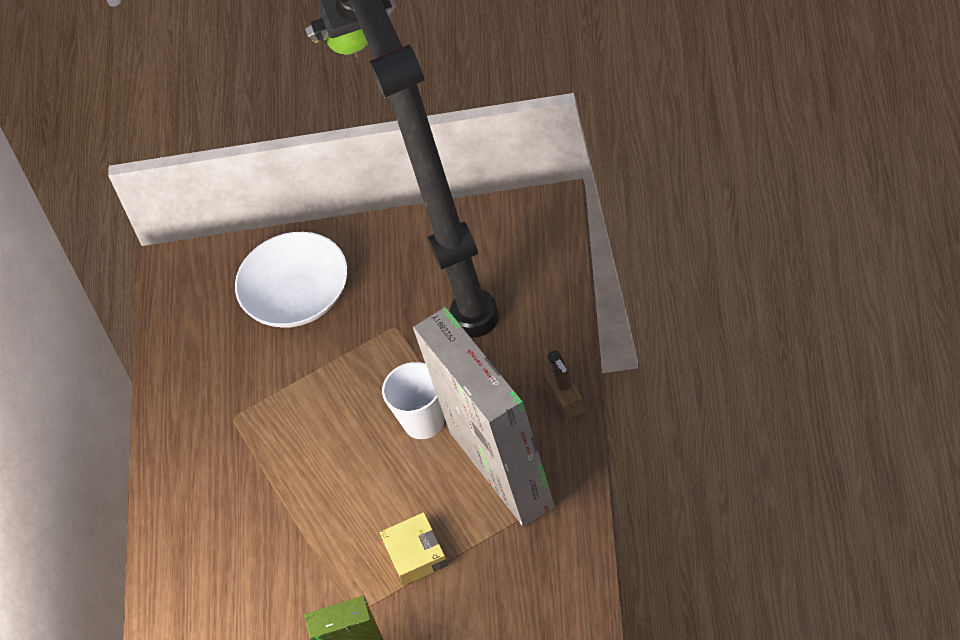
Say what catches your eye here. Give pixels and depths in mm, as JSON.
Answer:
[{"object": "box", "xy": [414, 548], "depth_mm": 3878}, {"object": "cup", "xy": [414, 400], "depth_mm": 4042}]

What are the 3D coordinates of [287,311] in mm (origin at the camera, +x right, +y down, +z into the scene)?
(-300, -13, 4203)

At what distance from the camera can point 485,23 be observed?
5.309m

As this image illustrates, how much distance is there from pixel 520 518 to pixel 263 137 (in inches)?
62.18

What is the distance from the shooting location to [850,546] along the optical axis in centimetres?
448.5

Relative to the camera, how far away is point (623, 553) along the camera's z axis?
455.7 cm

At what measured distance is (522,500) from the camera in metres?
3.852

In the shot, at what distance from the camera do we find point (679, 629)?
4.454 m

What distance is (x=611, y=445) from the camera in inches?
184.51

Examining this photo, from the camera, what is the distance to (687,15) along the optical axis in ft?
17.141

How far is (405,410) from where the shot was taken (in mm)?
4040

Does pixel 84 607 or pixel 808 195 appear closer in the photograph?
pixel 84 607

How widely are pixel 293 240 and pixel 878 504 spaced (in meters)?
1.090

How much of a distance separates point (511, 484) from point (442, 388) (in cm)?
17.3

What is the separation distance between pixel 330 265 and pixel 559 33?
120.1 centimetres

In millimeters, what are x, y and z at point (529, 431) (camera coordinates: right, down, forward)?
(69, 155, 3745)

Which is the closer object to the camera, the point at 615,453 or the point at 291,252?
the point at 291,252

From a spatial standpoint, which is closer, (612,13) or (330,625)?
(330,625)
